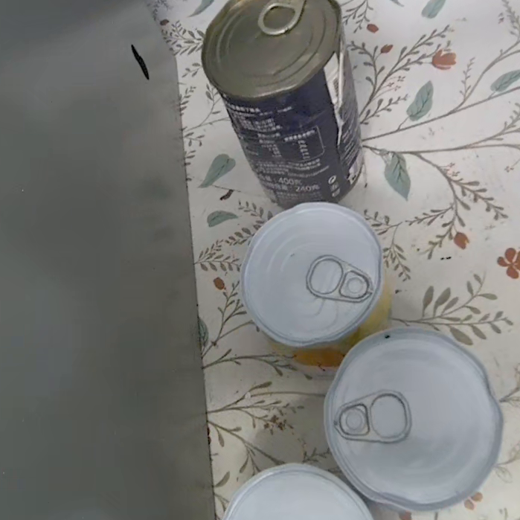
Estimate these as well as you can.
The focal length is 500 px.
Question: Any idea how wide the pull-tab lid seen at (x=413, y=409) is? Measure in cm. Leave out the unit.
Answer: 7.3

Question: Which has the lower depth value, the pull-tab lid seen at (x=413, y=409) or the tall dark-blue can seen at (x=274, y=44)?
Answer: pull-tab lid

